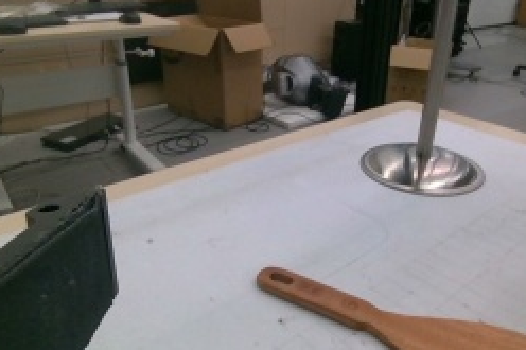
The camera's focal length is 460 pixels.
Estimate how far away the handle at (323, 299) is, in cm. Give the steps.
Physical size: about 9.8 cm
Edges: (259, 272), (372, 320)
Size in pixels = sqrt((372 - 259)^2 + (320 - 272)^2) = 123 px
Distance = focal length * physical size / size in pixels = 460 * 9.8 / 123 = 36.7 cm
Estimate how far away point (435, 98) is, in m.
0.537
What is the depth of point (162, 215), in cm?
46.6
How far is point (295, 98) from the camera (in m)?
2.736
